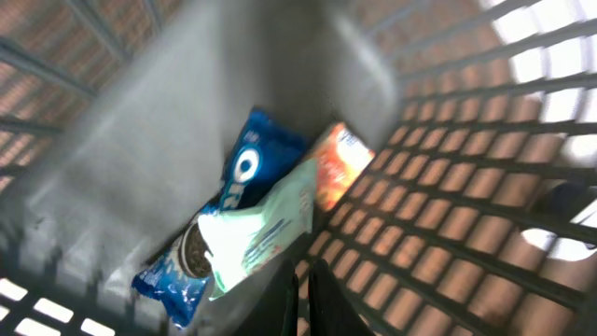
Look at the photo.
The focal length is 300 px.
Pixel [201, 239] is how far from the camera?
~0.262 m.
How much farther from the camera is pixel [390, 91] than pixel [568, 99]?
~0.133 m.
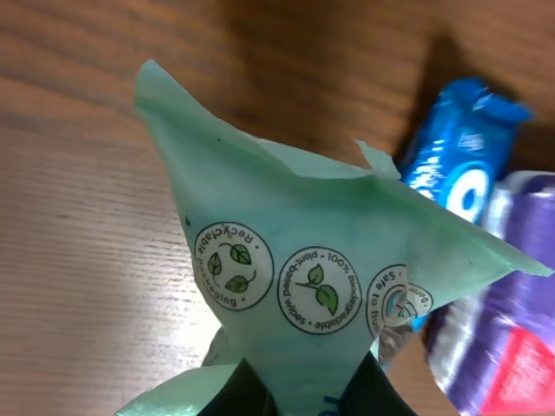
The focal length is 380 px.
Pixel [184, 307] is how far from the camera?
~0.207 m.
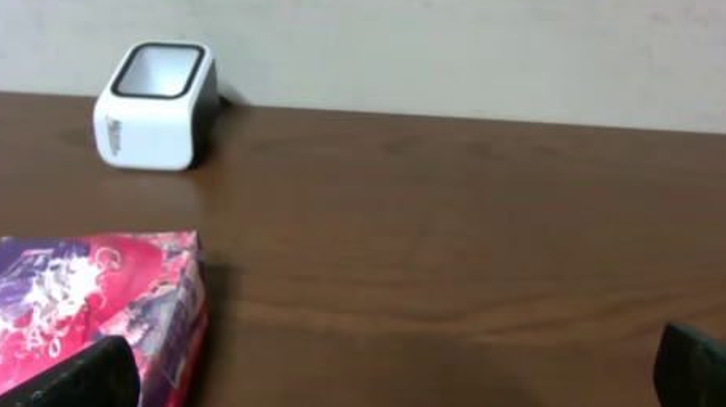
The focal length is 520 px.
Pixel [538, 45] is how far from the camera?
~0.549 m.
